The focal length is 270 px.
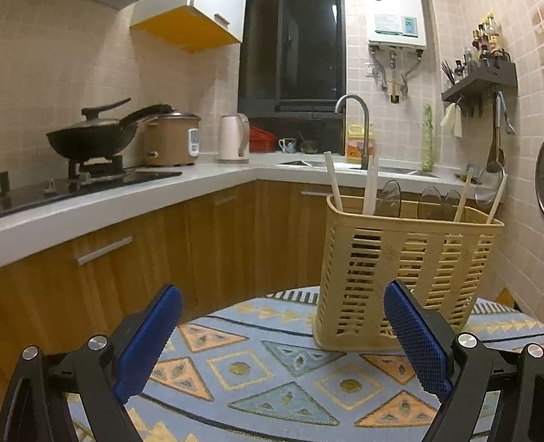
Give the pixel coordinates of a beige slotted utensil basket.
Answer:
[406, 273]

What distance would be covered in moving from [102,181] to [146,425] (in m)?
0.624

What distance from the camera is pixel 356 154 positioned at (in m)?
1.441

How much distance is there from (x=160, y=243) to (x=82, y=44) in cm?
90.4

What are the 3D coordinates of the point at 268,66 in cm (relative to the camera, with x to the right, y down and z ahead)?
(-3.1, -103.1, 161.5)

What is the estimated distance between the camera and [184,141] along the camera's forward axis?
111.8 centimetres

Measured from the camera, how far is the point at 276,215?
1146mm

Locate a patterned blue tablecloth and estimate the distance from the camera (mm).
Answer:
[284,397], 198 mm

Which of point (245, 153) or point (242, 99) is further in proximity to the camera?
point (242, 99)

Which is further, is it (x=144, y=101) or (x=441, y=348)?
(x=144, y=101)

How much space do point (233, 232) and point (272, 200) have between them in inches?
9.15

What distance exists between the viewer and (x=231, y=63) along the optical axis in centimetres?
152.0

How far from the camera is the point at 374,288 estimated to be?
0.759 feet

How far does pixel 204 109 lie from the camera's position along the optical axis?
147.3 cm

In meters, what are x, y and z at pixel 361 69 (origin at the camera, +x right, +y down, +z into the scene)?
(0.523, -0.899, 1.378)

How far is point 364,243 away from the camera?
21.9 centimetres

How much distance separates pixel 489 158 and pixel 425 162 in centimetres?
57.7

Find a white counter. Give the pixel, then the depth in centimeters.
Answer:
(151,202), 56.3 centimeters

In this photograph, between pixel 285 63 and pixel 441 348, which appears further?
pixel 285 63

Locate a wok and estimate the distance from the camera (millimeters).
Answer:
(91, 138), 602 millimeters

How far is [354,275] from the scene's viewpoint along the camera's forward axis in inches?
9.06
